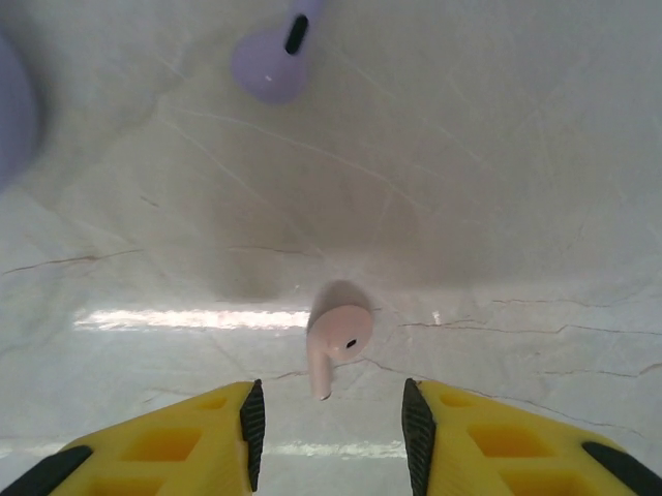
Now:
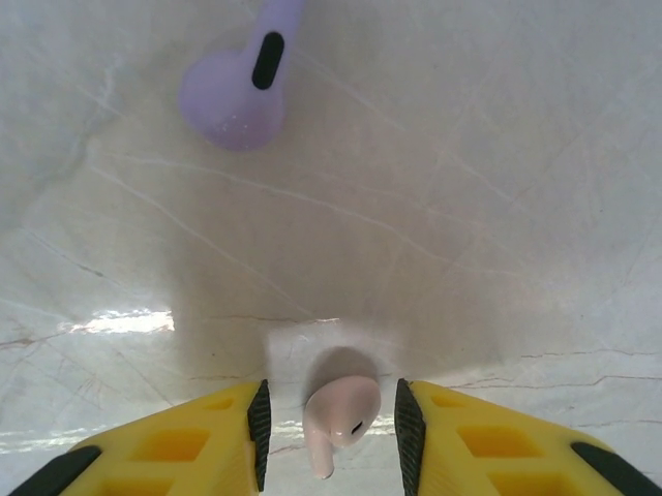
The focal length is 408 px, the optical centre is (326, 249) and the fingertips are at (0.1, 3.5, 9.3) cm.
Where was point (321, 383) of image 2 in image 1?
[323, 311]
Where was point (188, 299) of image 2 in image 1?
[221, 230]
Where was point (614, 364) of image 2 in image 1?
[573, 314]
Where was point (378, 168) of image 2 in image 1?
[374, 129]
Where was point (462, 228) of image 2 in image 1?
[441, 183]
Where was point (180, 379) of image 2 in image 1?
[208, 301]
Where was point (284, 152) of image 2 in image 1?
[304, 113]
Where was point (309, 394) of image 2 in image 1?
[313, 321]
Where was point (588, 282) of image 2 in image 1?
[546, 236]
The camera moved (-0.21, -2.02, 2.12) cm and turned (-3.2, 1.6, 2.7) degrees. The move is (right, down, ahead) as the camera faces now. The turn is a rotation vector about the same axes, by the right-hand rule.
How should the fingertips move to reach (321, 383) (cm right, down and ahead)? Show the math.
Match in image 1: (323, 311)
Lens distortion: small
With the camera's turn undone = (323, 311) rotated by (3.2, -1.6, -2.7) degrees = (314, 288)
Shift in y = 288 − 383 = -95 px
Pixels from centre = 288 − 249 = 39 px
Depth = (focal length × move down − pixels from centre × move ahead) ÷ shift = (408 × (-2.02) − 39 × 2.12) ÷ (-95) = (-824.16 − 82.68) ÷ (-95) = -906.84 ÷ (-95) = 9.5 cm
Right of the camera = (x − centre x) × depth ÷ focal length = (321 − 326) × 9.5 ÷ 408 = -0.1 cm
Down from the camera = (y − centre y) × depth ÷ focal length = (383 − 249) × 9.5 ÷ 408 = 3.1 cm
Offset = (right, down, depth) − fingertips = (-0.1, 3.1, 9.5) − (0.1, 3.5, 9.3) = (-0.2, -0.4, 0.2) cm
Is that point where the fingertips would close? yes
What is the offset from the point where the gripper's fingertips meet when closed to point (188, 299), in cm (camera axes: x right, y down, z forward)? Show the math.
Match in image 1: (221, 230)
Lens distortion: small
With the camera's turn undone = (221, 230) rotated by (3.2, -1.6, -2.7) degrees = (207, 212)
Shift in y = 212 − 299 = -87 px
Pixels from centre = 212 − 249 = -37 px
Depth = (focal length × move down − pixels from centre × move ahead) ÷ shift = (408 × (-2.02) − (-37) × 2.12) ÷ (-87) = (-824.16 − (-78.44)) ÷ (-87) = -745.72 ÷ (-87) = 8.6 cm
Right of the camera = (x − centre x) × depth ÷ focal length = (188 − 326) × 8.6 ÷ 408 = -2.9 cm
Down from the camera = (y − centre y) × depth ÷ focal length = (299 − 249) × 8.6 ÷ 408 = 1.1 cm
Offset = (right, down, depth) − fingertips = (-2.9, 1.1, 8.6) − (0.1, 3.5, 9.3) = (-3.0, -2.4, -0.7) cm
Is that point where the fingertips would close? no
